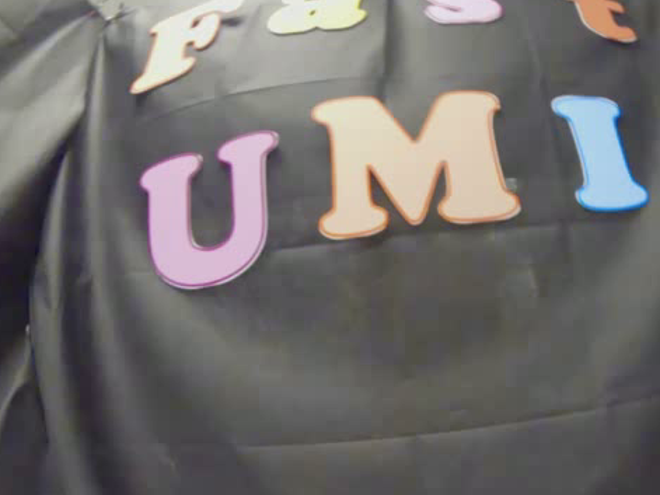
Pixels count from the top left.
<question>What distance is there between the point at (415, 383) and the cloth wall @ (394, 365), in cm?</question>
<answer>About 4.7 centimeters.</answer>
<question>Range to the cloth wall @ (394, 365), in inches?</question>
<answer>About 27.2 inches.</answer>
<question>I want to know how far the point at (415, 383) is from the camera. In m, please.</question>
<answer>About 0.671 meters.</answer>
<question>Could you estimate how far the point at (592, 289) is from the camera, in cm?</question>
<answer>About 70.9 centimeters.</answer>
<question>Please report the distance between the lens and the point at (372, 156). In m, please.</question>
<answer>About 0.877 meters.</answer>
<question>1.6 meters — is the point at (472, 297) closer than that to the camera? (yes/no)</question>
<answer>Yes.</answer>
